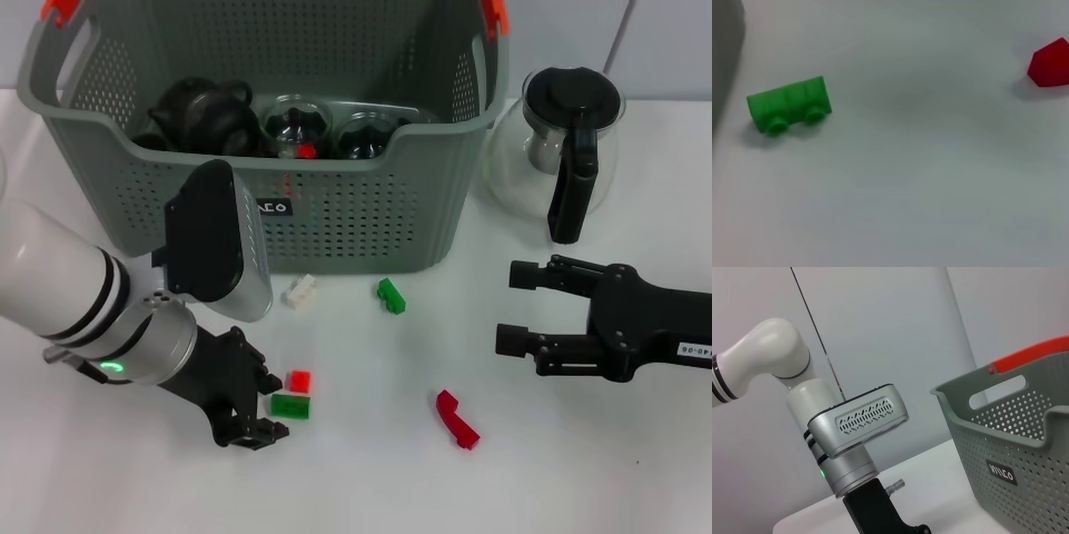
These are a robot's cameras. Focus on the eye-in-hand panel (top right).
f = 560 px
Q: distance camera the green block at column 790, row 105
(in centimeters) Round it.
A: roughly 23 centimeters
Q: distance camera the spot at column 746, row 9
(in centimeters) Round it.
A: roughly 27 centimeters
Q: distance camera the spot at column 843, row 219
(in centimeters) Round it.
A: roughly 22 centimeters
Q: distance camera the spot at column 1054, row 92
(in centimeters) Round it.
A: roughly 24 centimeters
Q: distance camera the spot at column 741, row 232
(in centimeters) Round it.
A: roughly 22 centimeters
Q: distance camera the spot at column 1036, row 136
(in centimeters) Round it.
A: roughly 23 centimeters
